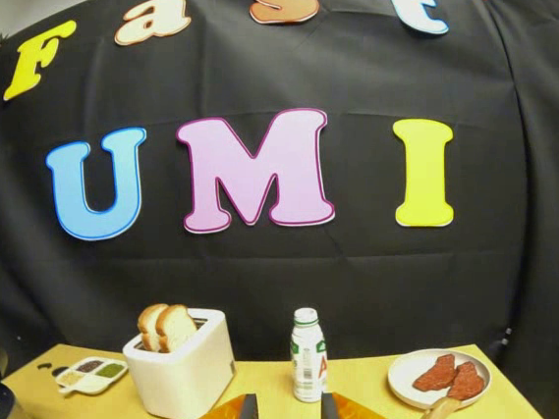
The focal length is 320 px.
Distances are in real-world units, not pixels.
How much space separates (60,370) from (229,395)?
47.4cm

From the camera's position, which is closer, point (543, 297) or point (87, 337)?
point (543, 297)

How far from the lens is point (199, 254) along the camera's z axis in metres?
0.721

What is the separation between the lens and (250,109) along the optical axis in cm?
70.6

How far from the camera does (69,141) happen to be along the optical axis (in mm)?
703

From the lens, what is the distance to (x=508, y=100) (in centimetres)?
69.5

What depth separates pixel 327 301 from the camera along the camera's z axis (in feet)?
2.365

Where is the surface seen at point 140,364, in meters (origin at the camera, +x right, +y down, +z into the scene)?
(-0.226, 0.271, 0.413)

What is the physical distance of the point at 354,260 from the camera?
0.717 meters

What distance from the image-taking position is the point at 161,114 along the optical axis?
708 mm

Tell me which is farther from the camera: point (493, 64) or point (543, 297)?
point (493, 64)

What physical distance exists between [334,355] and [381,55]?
89.0 cm

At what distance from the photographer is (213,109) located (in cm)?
70.7

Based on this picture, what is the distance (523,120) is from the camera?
27.13 inches

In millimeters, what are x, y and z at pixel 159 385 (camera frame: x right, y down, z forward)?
(-199, 313, 410)

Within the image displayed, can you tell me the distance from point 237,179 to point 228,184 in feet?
0.082

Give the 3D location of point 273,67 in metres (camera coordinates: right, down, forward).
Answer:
(-0.016, -0.396, 0.700)

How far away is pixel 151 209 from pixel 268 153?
0.312 meters

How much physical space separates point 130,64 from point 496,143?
1.003m

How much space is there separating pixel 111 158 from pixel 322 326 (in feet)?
2.339
